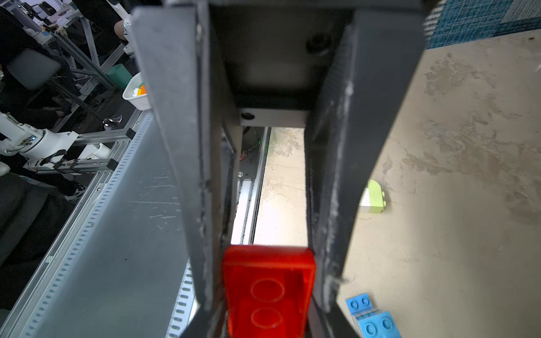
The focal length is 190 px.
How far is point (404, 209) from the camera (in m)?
0.326
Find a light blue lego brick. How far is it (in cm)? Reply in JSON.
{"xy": [378, 326], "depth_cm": 18.5}
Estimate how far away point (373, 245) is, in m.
0.314
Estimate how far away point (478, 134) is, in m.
0.352
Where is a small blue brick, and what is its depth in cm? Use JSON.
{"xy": [359, 304], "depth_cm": 27.5}
